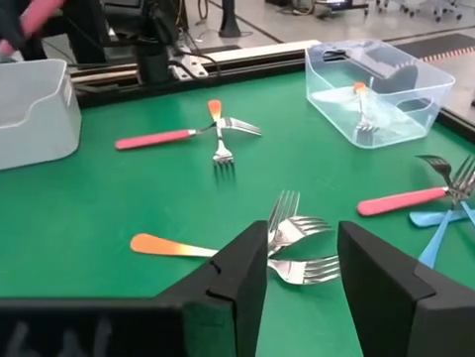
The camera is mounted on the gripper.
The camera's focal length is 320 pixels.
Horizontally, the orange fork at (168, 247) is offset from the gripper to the left.
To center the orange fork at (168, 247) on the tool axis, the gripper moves 10.7 cm left and 10.7 cm down.
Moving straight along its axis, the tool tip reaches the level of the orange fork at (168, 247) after 16.1 cm.
